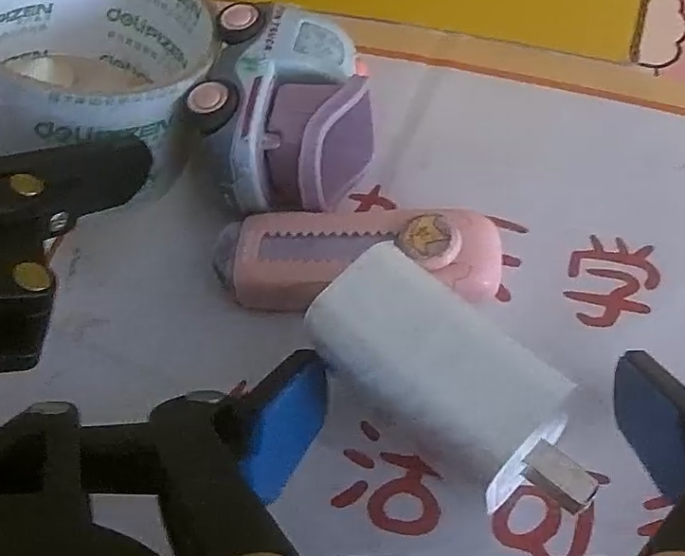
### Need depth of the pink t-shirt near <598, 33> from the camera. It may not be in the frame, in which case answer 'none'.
none

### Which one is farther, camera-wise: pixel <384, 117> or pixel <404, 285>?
Pixel <384, 117>

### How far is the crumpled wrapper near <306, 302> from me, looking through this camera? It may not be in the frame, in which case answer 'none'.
none

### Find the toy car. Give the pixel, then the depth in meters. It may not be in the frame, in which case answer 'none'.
<293, 107>, 0.178 m

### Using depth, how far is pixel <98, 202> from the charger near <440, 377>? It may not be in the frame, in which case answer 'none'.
~0.089 m

